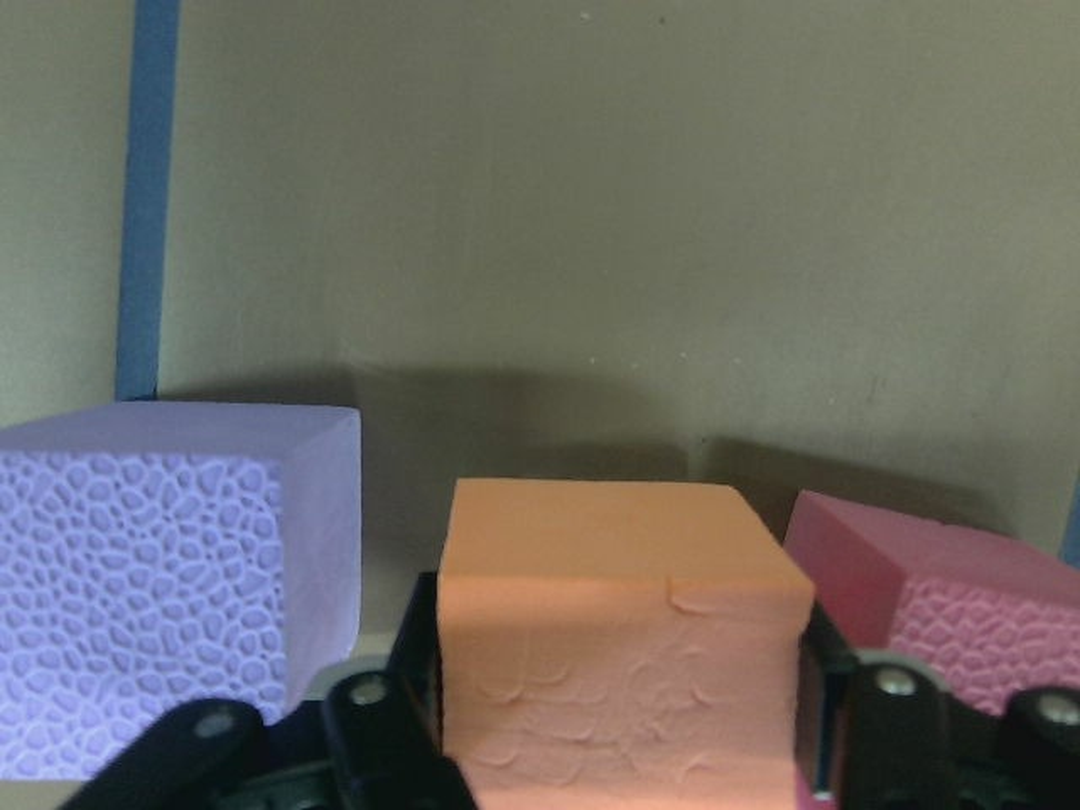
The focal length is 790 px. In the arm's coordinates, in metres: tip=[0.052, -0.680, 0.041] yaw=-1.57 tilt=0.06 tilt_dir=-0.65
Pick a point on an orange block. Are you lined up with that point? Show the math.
Orange block: pixel (625, 620)
Where the gripper would land: (610, 594)
Offset right in the picture: about 0.000 m
Offset up in the picture: about 0.009 m (as if seen from straight overhead; perspective puts the point's pixel below the landing spot)
Picture right, in the arm's axes = (cos(yaw), sin(yaw)) = (cos(-1.57), sin(-1.57)) = (0.001, -1.000)
Picture up, in the arm's axes = (-sin(yaw), cos(yaw)) = (1.000, 0.001)
Move = offset right * picture right + offset up * picture up = 0.000 * (0.001, -1.000) + 0.009 * (1.000, 0.001) = (0.009, 0.000) m
Goal = tip + move = (0.052, -0.680) + (0.009, 0.000) = (0.061, -0.680) m
Length of the move = sqrt(0.009^2 + 0.000^2) = 0.009 m
Lined up (within 0.02 m)? 0.009 < 0.02, so yes
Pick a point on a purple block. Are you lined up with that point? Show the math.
Purple block: pixel (181, 535)
Where the gripper would land: (610, 594)
Offset right in the picture: about -0.073 m
Offset up in the picture: about 0.022 m
Picture right, in the arm's axes = (cos(yaw), sin(yaw)) = (cos(-1.57), sin(-1.57)) = (0.001, -1.000)
Picture up, in the arm's axes = (-sin(yaw), cos(yaw)) = (1.000, 0.001)
Move = offset right * picture right + offset up * picture up = -0.073 * (0.001, -1.000) + 0.022 * (1.000, 0.001) = (0.022, 0.073) m
Goal = tip + move = (0.052, -0.680) + (0.022, 0.073) = (0.074, -0.607) m
Length of the move = sqrt(0.022^2 + 0.073^2) = 0.076 m
Lined up (within 0.02 m)? 0.076 >= 0.02, so no
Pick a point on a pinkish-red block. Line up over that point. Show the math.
Pinkish-red block: pixel (969, 599)
Where the gripper would land: (610, 594)
Offset right in the picture: about 0.064 m
Offset up in the picture: about 0.006 m
Picture right, in the arm's axes = (cos(yaw), sin(yaw)) = (cos(-1.57), sin(-1.57)) = (0.001, -1.000)
Picture up, in the arm's axes = (-sin(yaw), cos(yaw)) = (1.000, 0.001)
Move = offset right * picture right + offset up * picture up = 0.064 * (0.001, -1.000) + 0.006 * (1.000, 0.001) = (0.006, -0.064) m
Goal = tip + move = (0.052, -0.680) + (0.006, -0.064) = (0.058, -0.744) m
Length of the move = sqrt(0.006^2 + (-0.064)^2) = 0.064 m
Lined up before the move (within 0.02 m)? 0.064 >= 0.02, so no
